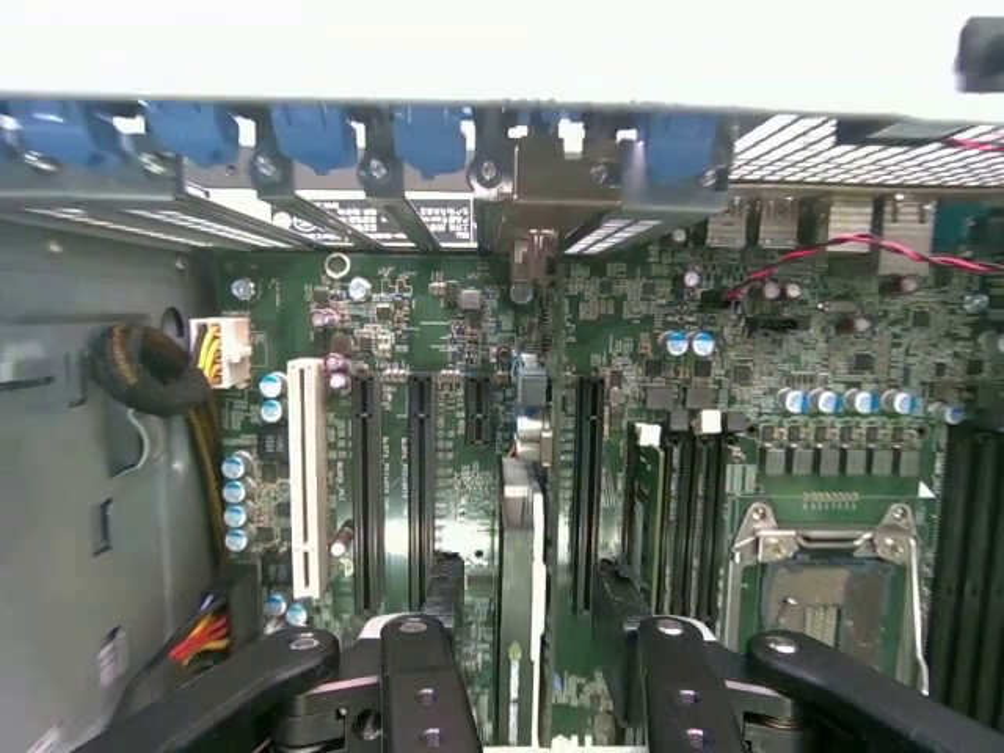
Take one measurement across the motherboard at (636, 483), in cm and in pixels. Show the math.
Physical span: about 27.2 cm
Edges: (224, 500), (942, 471)
Span in pixels = sqrt((942 - 224)^2 + (500 - 471)^2) = 719 px
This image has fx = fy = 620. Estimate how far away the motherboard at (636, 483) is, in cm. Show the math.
Distance from the camera = focal length * physical span / span in pixels = 620 * 27.2 / 719 = 23.5 cm
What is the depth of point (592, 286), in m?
0.23
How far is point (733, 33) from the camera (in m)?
0.07
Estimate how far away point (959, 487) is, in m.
0.24
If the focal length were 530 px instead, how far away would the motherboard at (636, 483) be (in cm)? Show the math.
Distance from the camera = focal length * physical span / span in pixels = 530 * 27.2 / 719 = 20.1 cm
